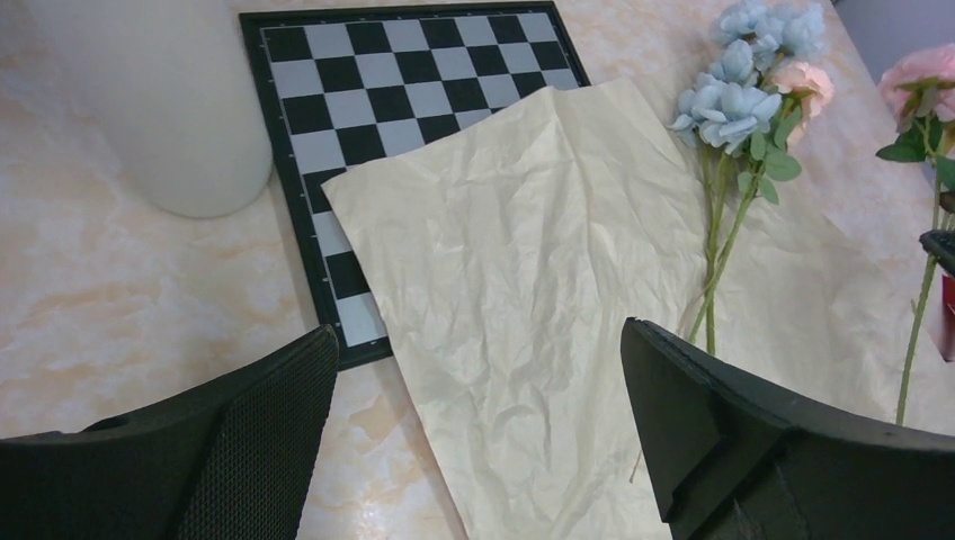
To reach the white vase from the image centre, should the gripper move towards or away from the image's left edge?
Towards.

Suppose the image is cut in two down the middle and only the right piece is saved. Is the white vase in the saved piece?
No.

